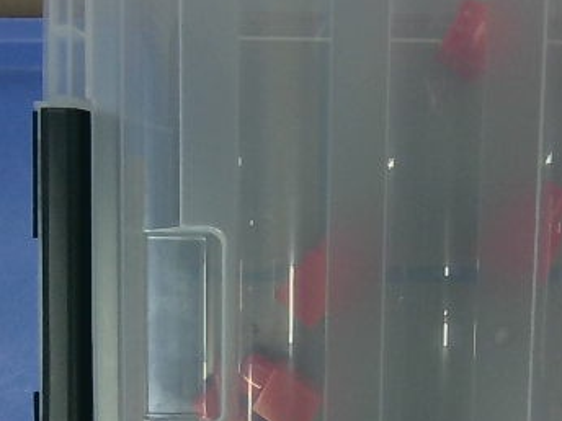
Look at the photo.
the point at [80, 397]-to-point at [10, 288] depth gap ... 6.9 in
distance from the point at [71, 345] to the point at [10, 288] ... 7.8 in
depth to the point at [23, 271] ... 19.0 in
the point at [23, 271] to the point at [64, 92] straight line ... 8.3 in
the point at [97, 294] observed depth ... 12.3 in
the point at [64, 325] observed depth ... 12.0 in
